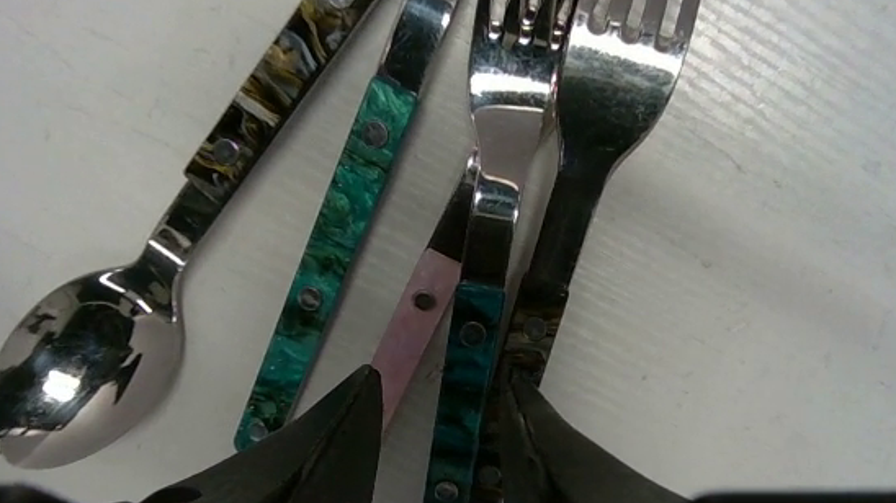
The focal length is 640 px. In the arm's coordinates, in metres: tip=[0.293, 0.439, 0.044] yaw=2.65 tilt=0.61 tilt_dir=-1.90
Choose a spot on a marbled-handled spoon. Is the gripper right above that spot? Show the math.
Marbled-handled spoon: pixel (254, 123)
Where the gripper would land: (447, 364)
Gap right in the image ≈ -0.046 m
Gap up in the image ≈ 0.058 m
Image right, in the arm's axes = (cos(yaw), sin(yaw)) = (cos(2.65), sin(2.65)) = (-0.882, 0.472)
Image up, in the arm's axes = (-sin(yaw), cos(yaw)) = (-0.472, -0.882)
Move = gap right × image right + gap up × image up = -0.046 × (-0.882, 0.472) + 0.058 × (-0.472, -0.882) = (0.013, -0.073) m
New position = tip + move = (0.293, 0.439) + (0.013, -0.073) = (0.306, 0.366) m
Distance to move = √(0.013² + (-0.073)²) = 0.074 m
Lined up (within 0.02 m)? 0.074 ≥ 0.02, so no
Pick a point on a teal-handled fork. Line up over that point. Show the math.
Teal-handled fork: pixel (458, 400)
Where the gripper would land: (447, 364)
Gap right in the image ≈ 0.003 m
Gap up in the image ≈ -0.010 m
Image right, in the arm's axes = (cos(yaw), sin(yaw)) = (cos(2.65), sin(2.65)) = (-0.882, 0.472)
Image up, in the arm's axes = (-sin(yaw), cos(yaw)) = (-0.472, -0.882)
Move = gap right × image right + gap up × image up = 0.003 × (-0.882, 0.472) + (-0.010) × (-0.472, -0.882) = (0.002, 0.010) m
New position = tip + move = (0.293, 0.439) + (0.002, 0.010) = (0.295, 0.449) m
Distance to move = √(0.002² + 0.010²) = 0.010 m
Lined up already (within 0.02 m)? 0.010 < 0.02, so yes
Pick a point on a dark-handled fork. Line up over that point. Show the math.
Dark-handled fork: pixel (597, 106)
Where the gripper would land: (447, 364)
Gap right in the image ≈ 0.033 m
Gap up in the image ≈ 0.062 m
Image right, in the arm's axes = (cos(yaw), sin(yaw)) = (cos(2.65), sin(2.65)) = (-0.882, 0.472)
Image up, in the arm's axes = (-sin(yaw), cos(yaw)) = (-0.472, -0.882)
Move = gap right × image right + gap up × image up = 0.033 × (-0.882, 0.472) + 0.062 × (-0.472, -0.882) = (-0.058, -0.039) m
New position = tip + move = (0.293, 0.439) + (-0.058, -0.039) = (0.235, 0.400) m
Distance to move = √((-0.058)² + (-0.039)²) = 0.070 m
Lined up already (within 0.02 m)? 0.070 ≥ 0.02, so no
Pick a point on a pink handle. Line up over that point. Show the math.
Pink handle: pixel (417, 317)
Where the gripper would land: (447, 364)
Gap right in the image ≈ -0.009 m
Gap up in the image ≈ 0.010 m
Image right, in the arm's axes = (cos(yaw), sin(yaw)) = (cos(2.65), sin(2.65)) = (-0.882, 0.472)
Image up, in the arm's axes = (-sin(yaw), cos(yaw)) = (-0.472, -0.882)
Move = gap right × image right + gap up × image up = -0.009 × (-0.882, 0.472) + 0.010 × (-0.472, -0.882) = (0.003, -0.013) m
New position = tip + move = (0.293, 0.439) + (0.003, -0.013) = (0.296, 0.426) m
Distance to move = √(0.003² + (-0.013)²) = 0.013 m
Lined up already (within 0.02 m)? 0.013 < 0.02, so yes
